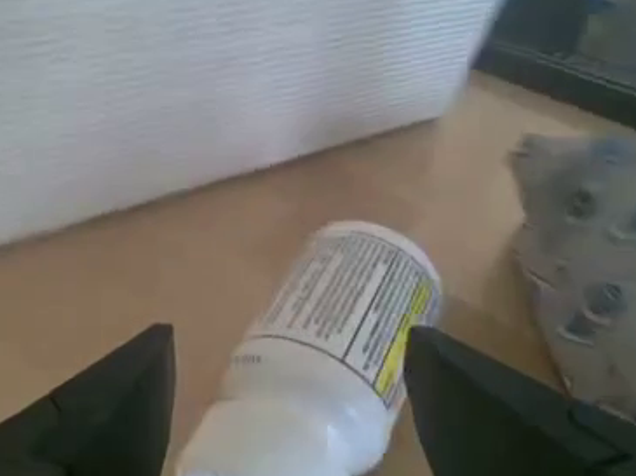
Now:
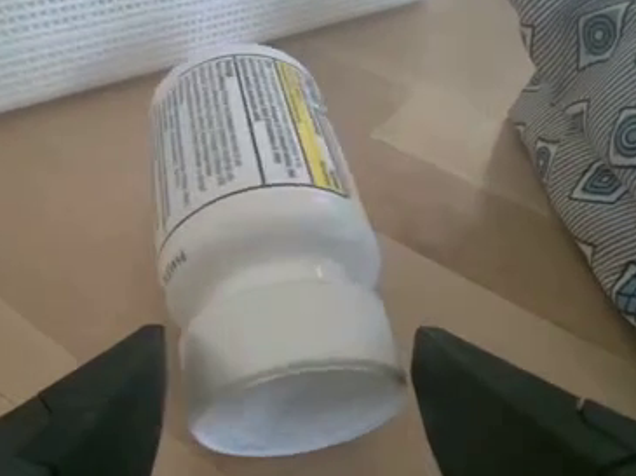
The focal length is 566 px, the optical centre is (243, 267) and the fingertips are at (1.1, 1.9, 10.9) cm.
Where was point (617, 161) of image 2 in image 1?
[590, 317]
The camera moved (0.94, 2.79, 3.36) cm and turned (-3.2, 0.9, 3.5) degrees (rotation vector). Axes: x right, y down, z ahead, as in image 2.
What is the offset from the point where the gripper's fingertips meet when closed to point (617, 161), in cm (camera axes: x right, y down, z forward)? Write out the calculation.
In image 1: (590, 317)
Lens distortion: small
Without the rotation = (590, 317) rotated by (3.2, -0.9, -3.5) degrees = (579, 264)
Parallax in y = 264 - 161 = 103 px
Pixels from centre = 264 - 267 = -3 px
Depth = (focal length · move down - pixels from centre · move ahead) / parallax = (566 · 2.79 - (-3) · 3.36) / 103 = (1579.14 - (-10.08)) / 103 = 1589.22 / 103 = 15.4 cm
Right of the camera = (x - centre x) · depth / focal length = (617 - 243) · 15.4 / 566 = 10.2 cm
Down from the camera = (y - centre y) · depth / focal length = (161 - 267) · 15.4 / 566 = -2.9 cm
From the fingertips = (right, down, depth) - fingertips = (10.2, -2.9, 15.4) - (1.1, 1.9, 10.9) = (9.1, -4.8, 4.5) cm
Between the fingers? no
